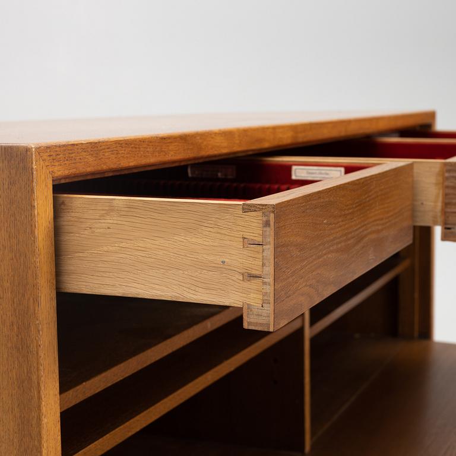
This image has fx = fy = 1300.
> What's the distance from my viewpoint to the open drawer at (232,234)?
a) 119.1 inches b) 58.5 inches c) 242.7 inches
b)
